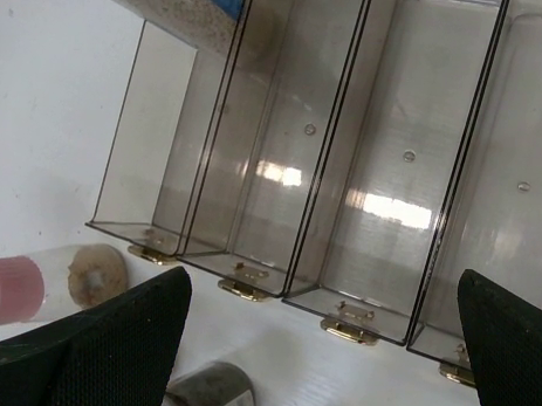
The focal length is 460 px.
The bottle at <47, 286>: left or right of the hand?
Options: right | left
left
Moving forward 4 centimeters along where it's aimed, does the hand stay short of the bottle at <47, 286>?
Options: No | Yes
Yes
